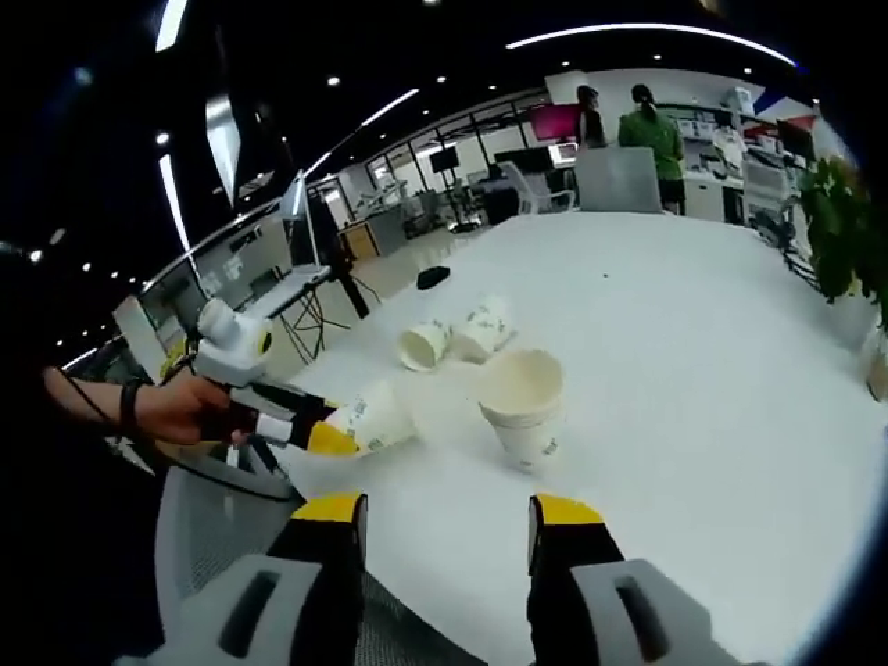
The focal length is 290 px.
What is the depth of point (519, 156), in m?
3.199
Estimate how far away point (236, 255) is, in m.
4.459
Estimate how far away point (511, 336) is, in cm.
44.0
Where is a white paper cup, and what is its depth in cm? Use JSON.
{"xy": [378, 419], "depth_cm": 27.1}
